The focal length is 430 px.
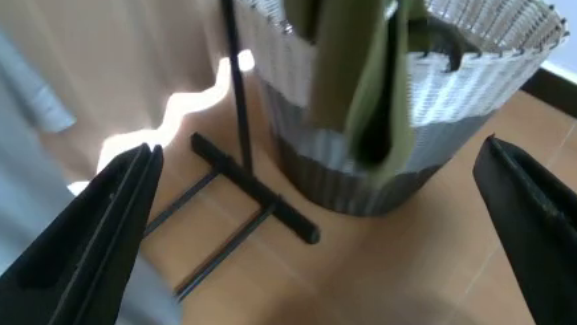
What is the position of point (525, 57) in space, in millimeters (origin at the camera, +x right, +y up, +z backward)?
(329, 145, -604)

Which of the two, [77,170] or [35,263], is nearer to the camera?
[35,263]

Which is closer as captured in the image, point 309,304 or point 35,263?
point 35,263

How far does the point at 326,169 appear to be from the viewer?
849 millimetres

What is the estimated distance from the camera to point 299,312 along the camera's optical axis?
836 mm

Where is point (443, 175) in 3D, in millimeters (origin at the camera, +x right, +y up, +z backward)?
(364, -31, -1023)

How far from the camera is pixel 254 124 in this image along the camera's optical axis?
1082mm

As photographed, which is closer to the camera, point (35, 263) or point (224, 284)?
point (35, 263)

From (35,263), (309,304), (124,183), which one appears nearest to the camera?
(35,263)

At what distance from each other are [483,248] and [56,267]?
94.4 cm

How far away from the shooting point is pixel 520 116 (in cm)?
111.6

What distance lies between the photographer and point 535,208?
0.147 meters

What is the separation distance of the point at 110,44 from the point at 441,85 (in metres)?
0.602

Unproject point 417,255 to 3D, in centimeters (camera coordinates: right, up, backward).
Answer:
(27.0, -19.6, -91.0)

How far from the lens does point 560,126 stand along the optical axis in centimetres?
110.2

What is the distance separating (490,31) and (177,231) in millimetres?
737

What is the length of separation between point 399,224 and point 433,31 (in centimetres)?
48.4

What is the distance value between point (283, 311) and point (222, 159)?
36.2cm

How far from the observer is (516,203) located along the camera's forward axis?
158mm

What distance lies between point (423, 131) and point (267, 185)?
392 mm

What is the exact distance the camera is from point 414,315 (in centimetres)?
84.1

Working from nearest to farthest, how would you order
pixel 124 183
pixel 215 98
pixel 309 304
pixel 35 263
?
pixel 35 263 → pixel 124 183 → pixel 309 304 → pixel 215 98

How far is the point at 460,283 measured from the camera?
87.8cm
